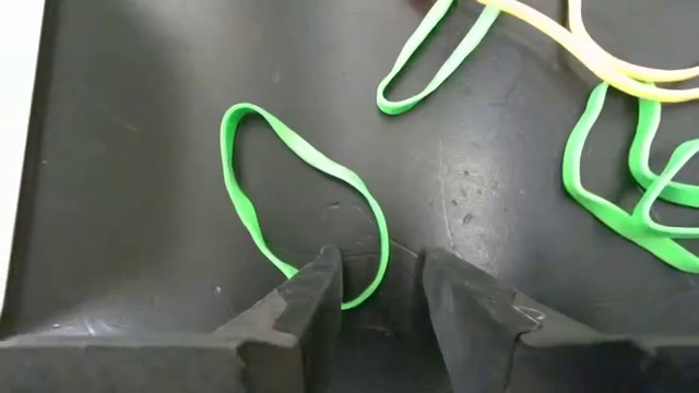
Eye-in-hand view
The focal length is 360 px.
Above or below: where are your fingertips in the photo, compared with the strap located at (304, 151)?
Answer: Below
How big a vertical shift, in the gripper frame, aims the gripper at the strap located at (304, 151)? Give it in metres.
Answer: 0.032m up
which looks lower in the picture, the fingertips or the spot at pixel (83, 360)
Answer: The spot at pixel (83, 360)
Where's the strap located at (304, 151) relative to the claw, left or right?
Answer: Left
